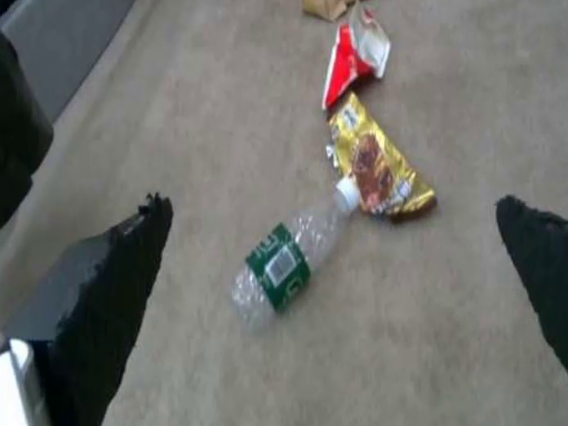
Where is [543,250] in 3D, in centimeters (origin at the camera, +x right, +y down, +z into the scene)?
(6.5, 0.7, 9.7)

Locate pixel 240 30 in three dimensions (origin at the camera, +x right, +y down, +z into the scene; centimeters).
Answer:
(-9.1, -29.1, 85.3)

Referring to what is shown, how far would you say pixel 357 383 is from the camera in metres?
0.40

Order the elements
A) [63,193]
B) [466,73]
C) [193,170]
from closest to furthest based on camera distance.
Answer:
1. [466,73]
2. [193,170]
3. [63,193]

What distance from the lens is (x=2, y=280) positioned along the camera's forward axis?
73.7cm

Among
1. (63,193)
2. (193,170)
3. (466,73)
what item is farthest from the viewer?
(63,193)

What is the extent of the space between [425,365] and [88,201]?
2.098 ft

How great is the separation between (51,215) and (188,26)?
1.458 feet

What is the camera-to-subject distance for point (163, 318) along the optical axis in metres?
0.54

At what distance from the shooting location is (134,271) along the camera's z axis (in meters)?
0.10

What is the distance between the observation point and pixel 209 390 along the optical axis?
1.505 ft

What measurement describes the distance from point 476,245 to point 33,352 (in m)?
0.42

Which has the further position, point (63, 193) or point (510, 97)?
point (63, 193)

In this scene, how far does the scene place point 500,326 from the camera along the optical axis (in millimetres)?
367

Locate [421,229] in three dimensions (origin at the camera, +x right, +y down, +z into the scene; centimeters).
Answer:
(15.9, 1.5, 45.1)

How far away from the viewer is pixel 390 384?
0.38 metres

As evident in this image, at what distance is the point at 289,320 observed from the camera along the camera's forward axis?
0.46m

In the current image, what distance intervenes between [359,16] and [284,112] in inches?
6.39

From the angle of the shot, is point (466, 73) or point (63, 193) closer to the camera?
point (466, 73)

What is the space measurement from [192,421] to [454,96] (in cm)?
45.2

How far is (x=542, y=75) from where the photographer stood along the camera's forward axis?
48.8 cm

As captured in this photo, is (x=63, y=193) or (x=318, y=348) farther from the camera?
(x=63, y=193)

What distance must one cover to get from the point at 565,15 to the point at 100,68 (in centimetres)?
100.4
